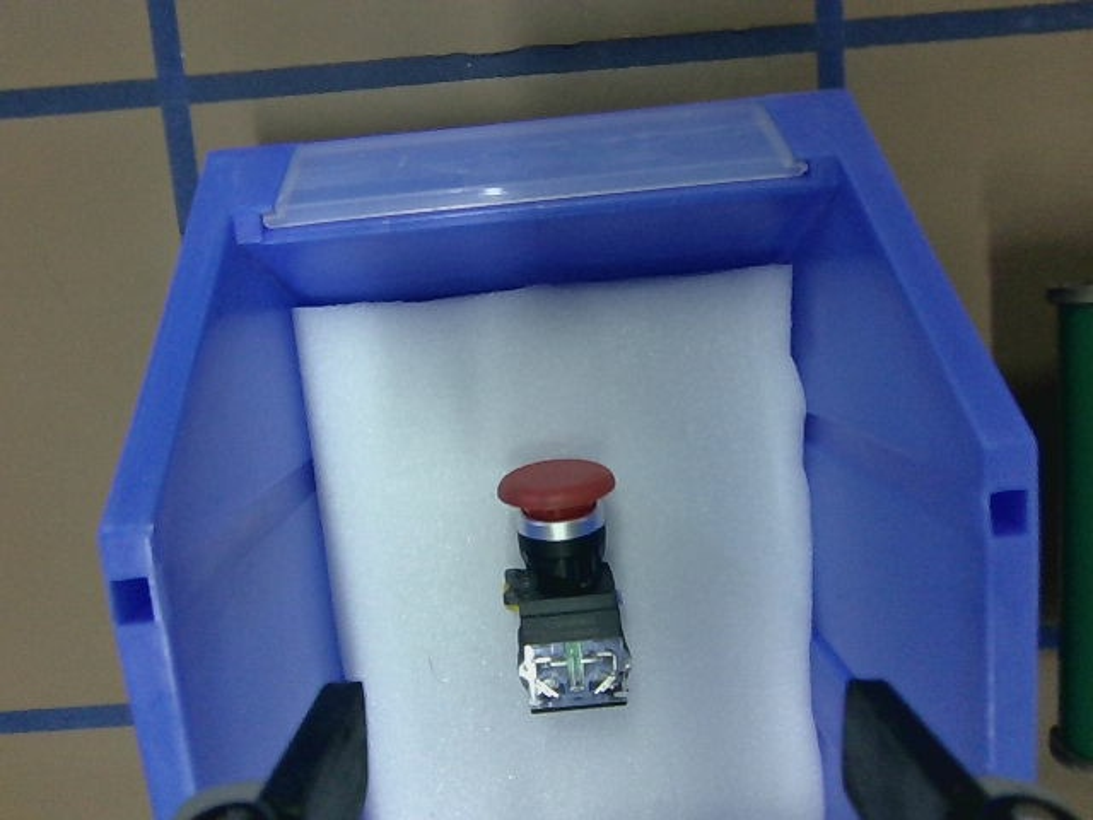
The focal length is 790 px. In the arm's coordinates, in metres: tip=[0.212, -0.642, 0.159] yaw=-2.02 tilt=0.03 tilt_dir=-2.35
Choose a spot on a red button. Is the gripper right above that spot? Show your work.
Red button: at (564, 487)
Spot straight below the gripper: (584, 558)
Offset right in the image ~ -0.007 m
Offset up in the image ~ 0.023 m
Image right, in the arm's axes = (cos(yaw), sin(yaw)) = (cos(-2.02), sin(-2.02)) = (-0.434, -0.901)
Image up, in the arm's axes = (-sin(yaw), cos(yaw)) = (0.901, -0.434)
Move = offset right * image right + offset up * image up = -0.007 * (-0.434, -0.901) + 0.023 * (0.901, -0.434) = (0.024, -0.004) m
New position = tip + move = (0.212, -0.642) + (0.024, -0.004) = (0.236, -0.646) m
Distance to move = sqrt(0.024**2 + (-0.004)**2) = 0.024 m
Lined up (within 0.02 m)? 0.024 >= 0.02, so no
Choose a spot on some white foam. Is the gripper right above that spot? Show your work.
White foam: at (661, 380)
Spot straight below the gripper: (584, 558)
Offset right in the image ~ 0.029 m
Offset up in the image ~ 0.054 m
Image right, in the arm's axes = (cos(yaw), sin(yaw)) = (cos(-2.02), sin(-2.02)) = (-0.434, -0.901)
Image up, in the arm's axes = (-sin(yaw), cos(yaw)) = (0.901, -0.434)
Move = offset right * image right + offset up * image up = 0.029 * (-0.434, -0.901) + 0.054 * (0.901, -0.434) = (0.036, -0.050) m
New position = tip + move = (0.212, -0.642) + (0.036, -0.050) = (0.248, -0.692) m
Distance to move = sqrt(0.036**2 + (-0.050)**2) = 0.062 m
Lined up (within 0.02 m)? 0.062 >= 0.02, so no
